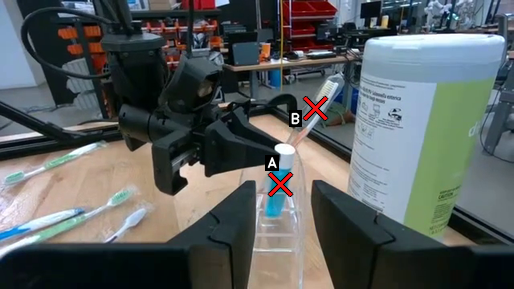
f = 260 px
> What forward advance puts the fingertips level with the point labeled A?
Approx. 16 cm
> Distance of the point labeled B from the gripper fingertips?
Approx. 24 cm
